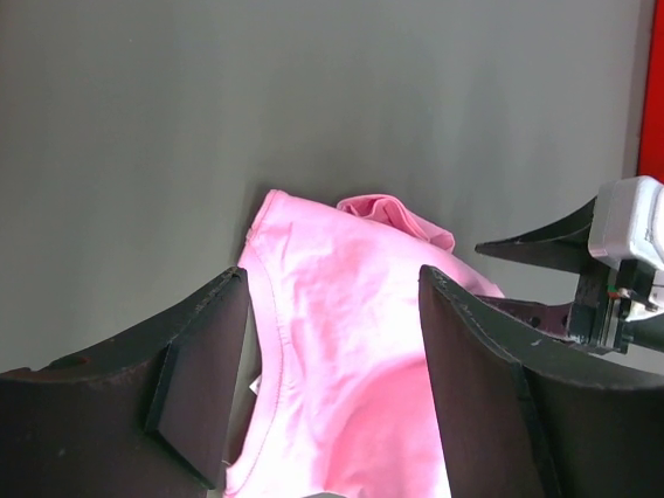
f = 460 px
Query: Which way must you shift to be aligned with the pink cloth at (344, 421): left or right?
[A] right [B] left
Result: [A]
Query: How far in front of the tool tip does the pink cloth at (344, 421) sit along the tool axis, ignoring sideways offset?
[A] 2.0 centimeters [B] 3.3 centimeters
Result: [B]
